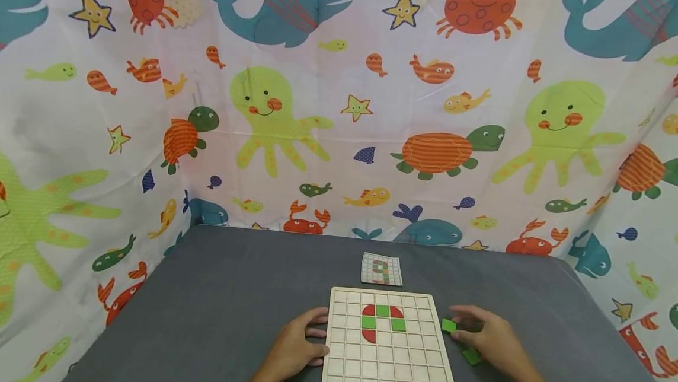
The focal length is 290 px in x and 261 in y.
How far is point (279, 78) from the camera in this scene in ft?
1.880

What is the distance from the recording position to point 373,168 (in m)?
0.675

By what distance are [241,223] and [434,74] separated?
63.4 cm

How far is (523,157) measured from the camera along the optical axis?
62.2cm

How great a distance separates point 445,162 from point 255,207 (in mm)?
498

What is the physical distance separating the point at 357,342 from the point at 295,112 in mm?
522

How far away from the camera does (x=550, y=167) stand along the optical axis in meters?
0.627

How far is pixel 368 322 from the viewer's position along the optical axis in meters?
0.583

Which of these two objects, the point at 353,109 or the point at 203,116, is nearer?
the point at 353,109

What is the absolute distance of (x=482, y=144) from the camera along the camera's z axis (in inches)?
23.66

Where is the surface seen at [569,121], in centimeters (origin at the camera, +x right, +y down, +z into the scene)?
(46.1, -15.5, 57.0)

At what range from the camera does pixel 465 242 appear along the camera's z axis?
76.6 cm

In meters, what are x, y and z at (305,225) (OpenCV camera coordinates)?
(-0.093, 0.107, 0.799)

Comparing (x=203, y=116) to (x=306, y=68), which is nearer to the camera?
(x=306, y=68)

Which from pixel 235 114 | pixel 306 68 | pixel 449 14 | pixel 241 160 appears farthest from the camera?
pixel 241 160

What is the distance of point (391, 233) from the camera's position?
77.2 cm

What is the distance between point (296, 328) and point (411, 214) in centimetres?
40.2

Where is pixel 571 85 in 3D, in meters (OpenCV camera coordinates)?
(0.441, -0.222, 0.538)

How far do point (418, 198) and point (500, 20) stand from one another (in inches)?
16.49

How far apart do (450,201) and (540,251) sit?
0.304m

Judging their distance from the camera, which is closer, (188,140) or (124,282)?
(124,282)

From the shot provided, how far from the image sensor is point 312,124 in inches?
24.35

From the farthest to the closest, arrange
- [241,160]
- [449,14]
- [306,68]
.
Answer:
[241,160] → [306,68] → [449,14]
